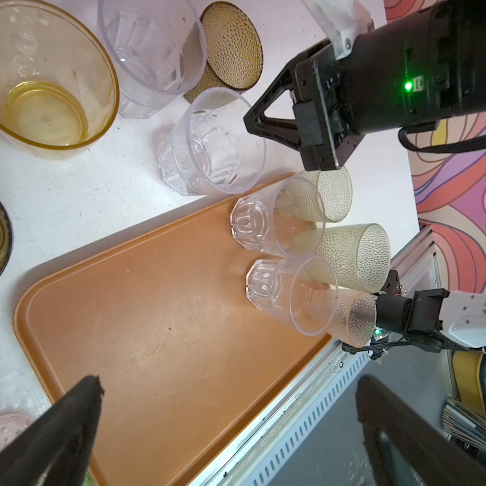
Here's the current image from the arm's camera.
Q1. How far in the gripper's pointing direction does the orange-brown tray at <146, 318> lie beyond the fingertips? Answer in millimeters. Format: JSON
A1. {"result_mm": 164}

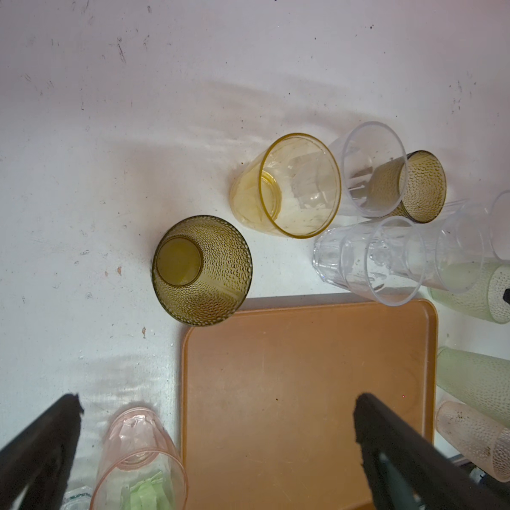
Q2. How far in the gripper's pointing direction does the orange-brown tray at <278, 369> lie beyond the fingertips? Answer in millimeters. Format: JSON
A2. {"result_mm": 182}

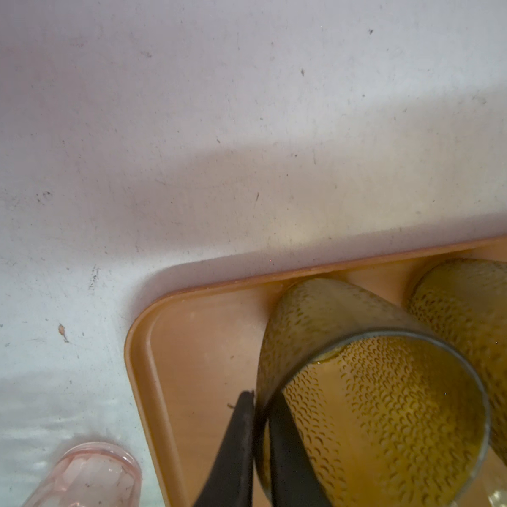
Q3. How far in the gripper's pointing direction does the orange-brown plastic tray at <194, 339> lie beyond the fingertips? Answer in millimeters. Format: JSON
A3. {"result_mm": 60}

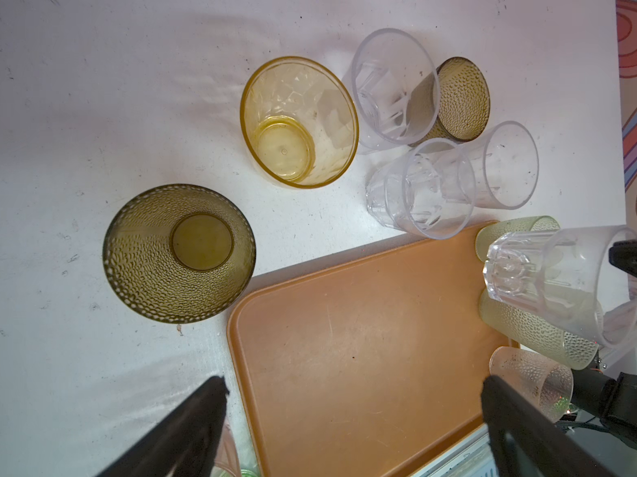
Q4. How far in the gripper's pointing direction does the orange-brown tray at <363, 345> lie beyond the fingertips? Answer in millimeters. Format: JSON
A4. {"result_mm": 169}

